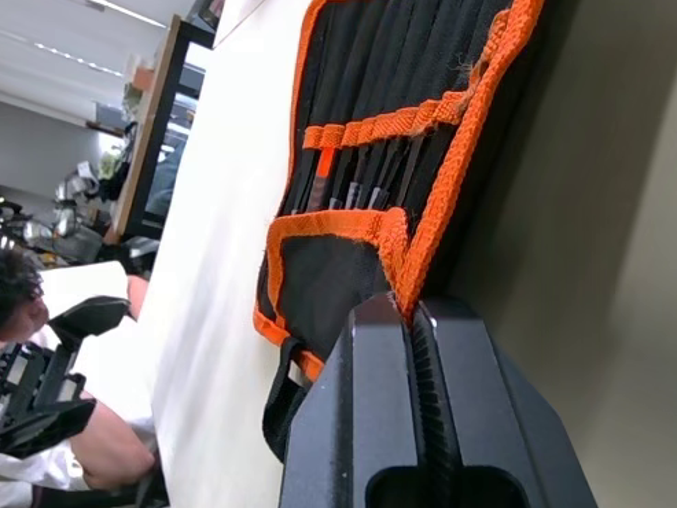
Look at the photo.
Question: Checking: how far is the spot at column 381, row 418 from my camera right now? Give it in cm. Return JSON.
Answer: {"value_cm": 6}

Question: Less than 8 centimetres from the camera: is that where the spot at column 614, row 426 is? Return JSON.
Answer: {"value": false}

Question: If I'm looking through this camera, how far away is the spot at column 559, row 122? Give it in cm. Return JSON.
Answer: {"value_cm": 13}

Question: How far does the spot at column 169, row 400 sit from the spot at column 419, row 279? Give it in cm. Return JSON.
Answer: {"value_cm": 50}

